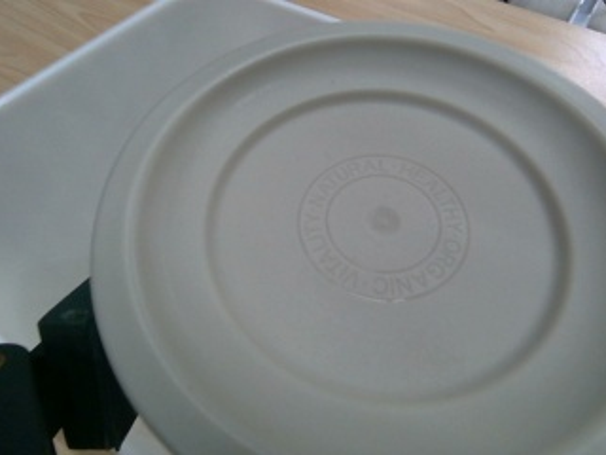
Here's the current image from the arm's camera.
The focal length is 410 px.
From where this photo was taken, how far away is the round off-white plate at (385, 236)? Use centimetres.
7.7 cm
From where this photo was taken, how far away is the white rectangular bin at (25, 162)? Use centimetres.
13.6 cm
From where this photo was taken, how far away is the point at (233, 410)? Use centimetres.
5.8 cm
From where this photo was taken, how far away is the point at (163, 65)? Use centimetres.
16.5 cm
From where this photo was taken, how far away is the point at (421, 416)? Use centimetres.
5.9 cm
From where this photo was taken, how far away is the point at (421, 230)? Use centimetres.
7.7 cm
